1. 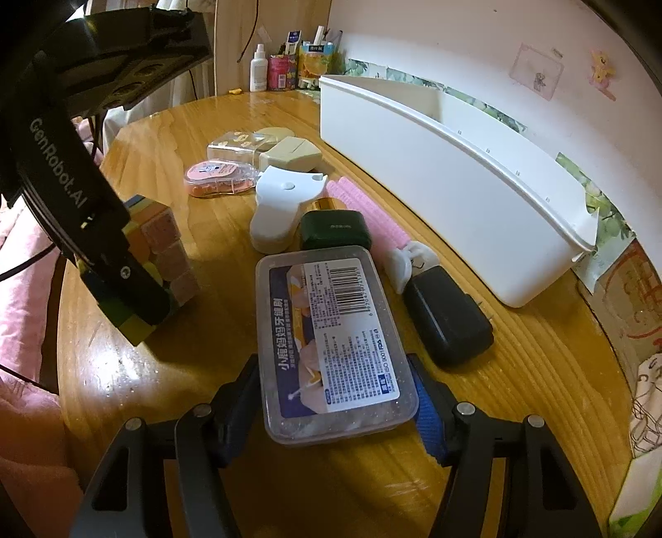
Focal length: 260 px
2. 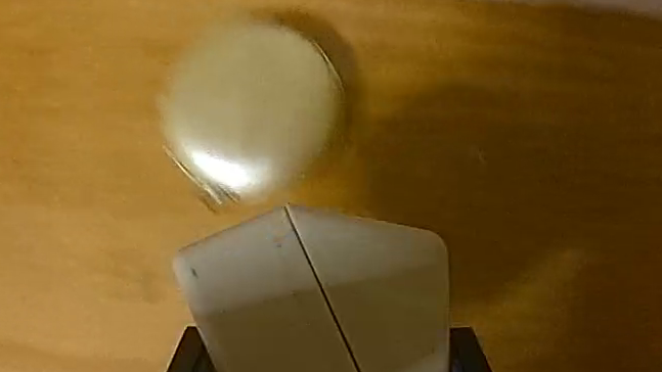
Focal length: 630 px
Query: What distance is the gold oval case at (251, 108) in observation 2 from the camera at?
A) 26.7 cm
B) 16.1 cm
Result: B
